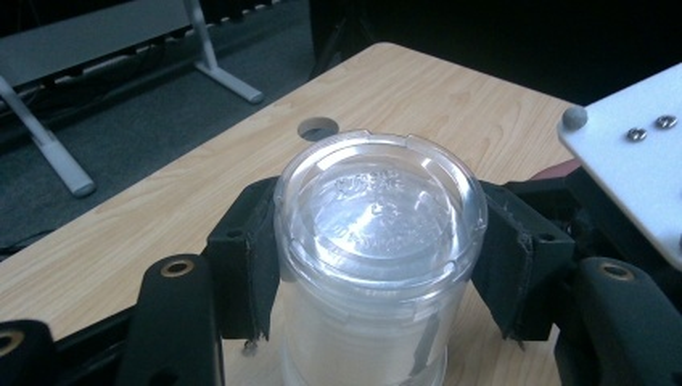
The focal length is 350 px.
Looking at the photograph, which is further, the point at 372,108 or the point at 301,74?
the point at 301,74

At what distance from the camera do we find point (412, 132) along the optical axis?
415 mm

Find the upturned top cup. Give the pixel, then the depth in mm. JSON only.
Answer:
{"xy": [378, 217], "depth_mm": 87}

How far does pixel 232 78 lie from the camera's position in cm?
161.2

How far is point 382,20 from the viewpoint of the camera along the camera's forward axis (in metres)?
1.293

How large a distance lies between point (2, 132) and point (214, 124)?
86.0 centimetres

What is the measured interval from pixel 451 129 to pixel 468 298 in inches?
8.64

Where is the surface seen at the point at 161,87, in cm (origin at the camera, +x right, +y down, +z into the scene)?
(-84.7, -50.0, 163.8)

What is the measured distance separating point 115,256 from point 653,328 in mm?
352

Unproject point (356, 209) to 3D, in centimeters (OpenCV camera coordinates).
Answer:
(0.4, 0.4, 8.8)

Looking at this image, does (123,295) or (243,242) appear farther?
(123,295)

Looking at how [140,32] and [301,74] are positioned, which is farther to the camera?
[301,74]

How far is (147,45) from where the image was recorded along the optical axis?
1.811 m

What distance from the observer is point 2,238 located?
1052mm

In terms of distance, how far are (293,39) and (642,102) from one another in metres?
2.093

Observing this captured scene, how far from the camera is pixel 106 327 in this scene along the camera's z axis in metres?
0.064

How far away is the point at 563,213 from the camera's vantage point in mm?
157

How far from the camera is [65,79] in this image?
1.665 meters
